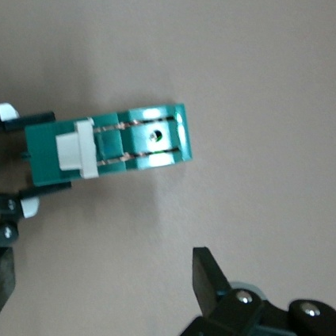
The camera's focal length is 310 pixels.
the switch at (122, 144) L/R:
right
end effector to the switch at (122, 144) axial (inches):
2
